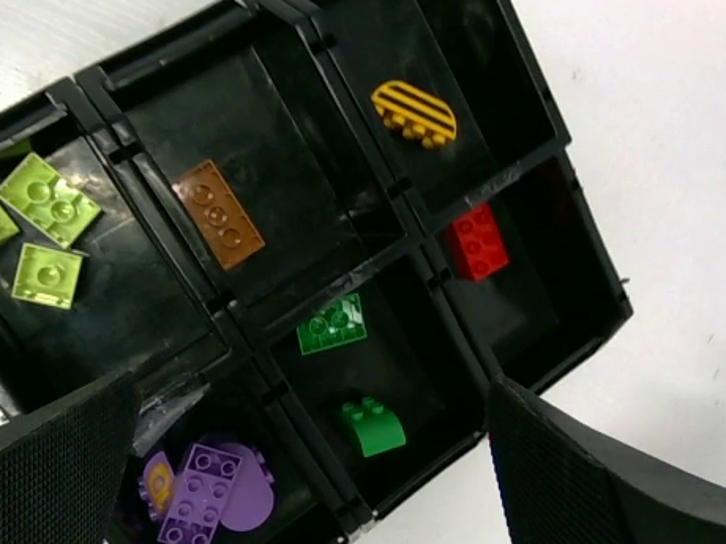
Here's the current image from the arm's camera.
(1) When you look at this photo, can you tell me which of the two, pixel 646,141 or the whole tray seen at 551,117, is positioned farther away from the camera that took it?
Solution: Pixel 646,141.
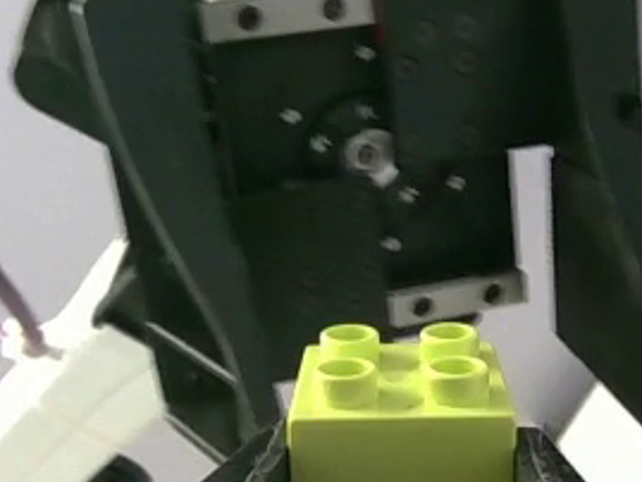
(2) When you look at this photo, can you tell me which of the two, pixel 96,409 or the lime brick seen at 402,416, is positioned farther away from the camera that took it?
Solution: Pixel 96,409.
